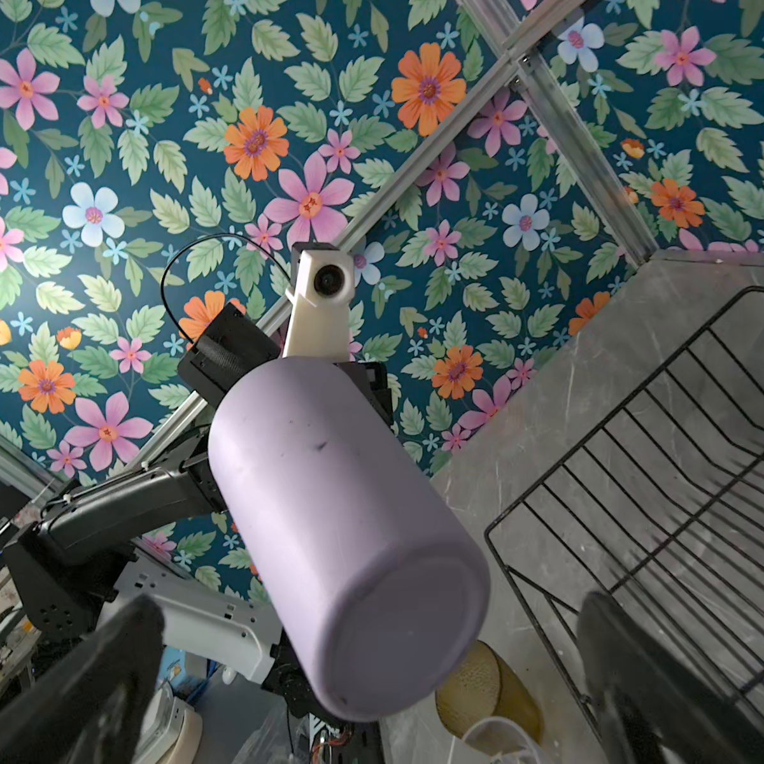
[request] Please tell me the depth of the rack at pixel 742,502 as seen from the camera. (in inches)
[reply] 15.4
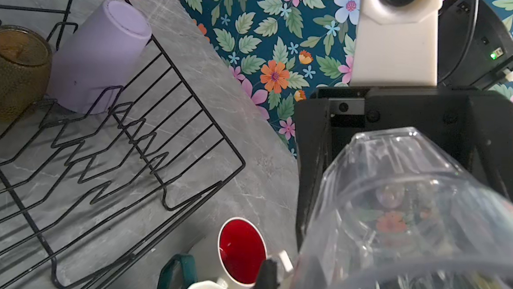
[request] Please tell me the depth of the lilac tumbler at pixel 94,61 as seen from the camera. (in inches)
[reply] 14.0
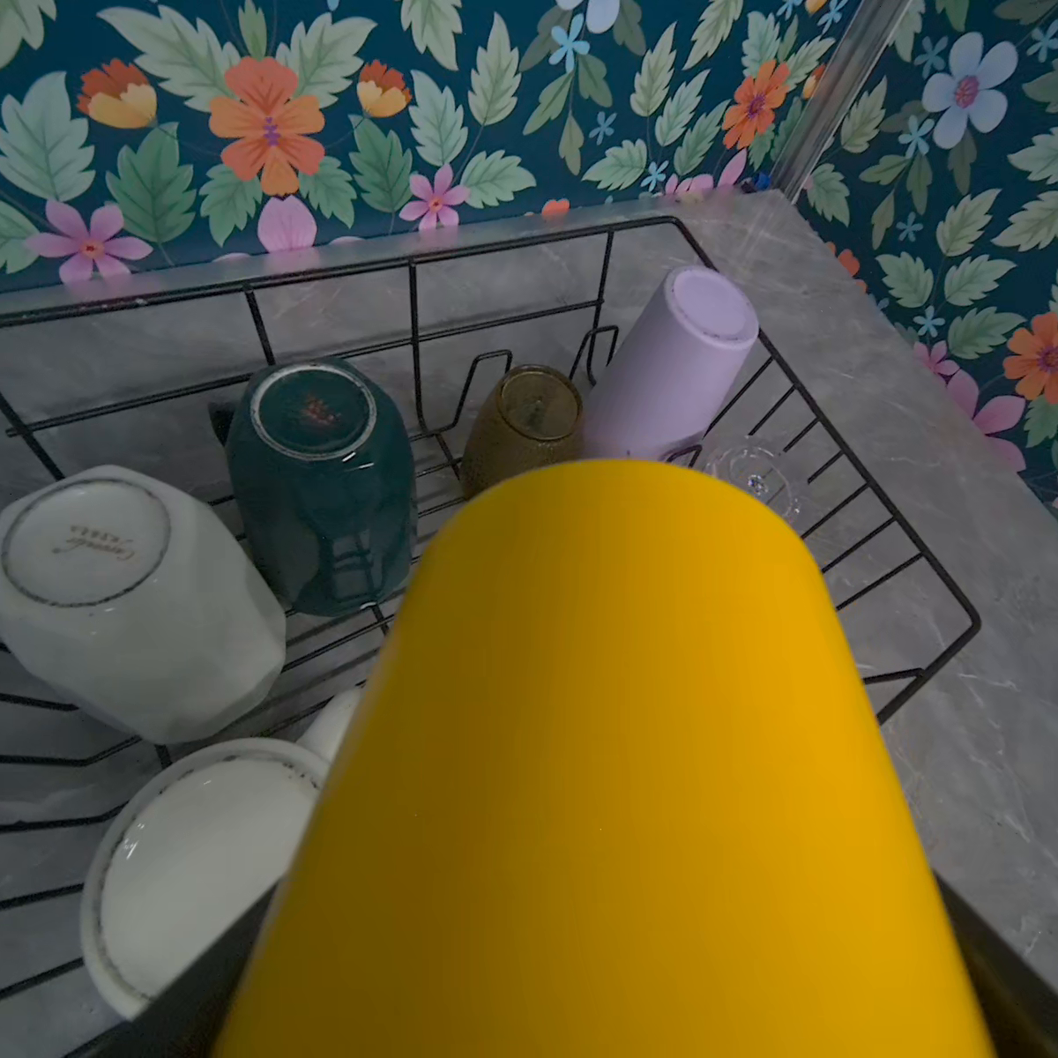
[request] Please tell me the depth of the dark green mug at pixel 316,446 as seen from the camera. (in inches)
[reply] 9.4
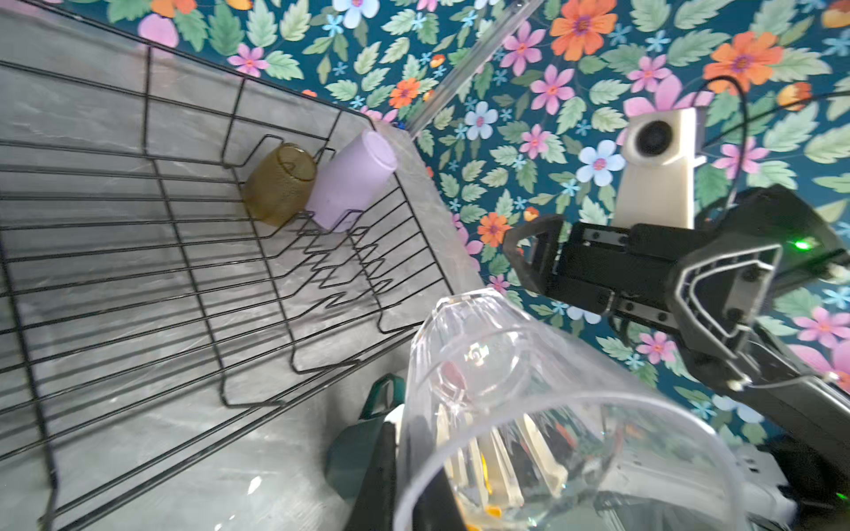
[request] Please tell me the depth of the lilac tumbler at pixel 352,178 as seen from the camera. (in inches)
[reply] 15.2
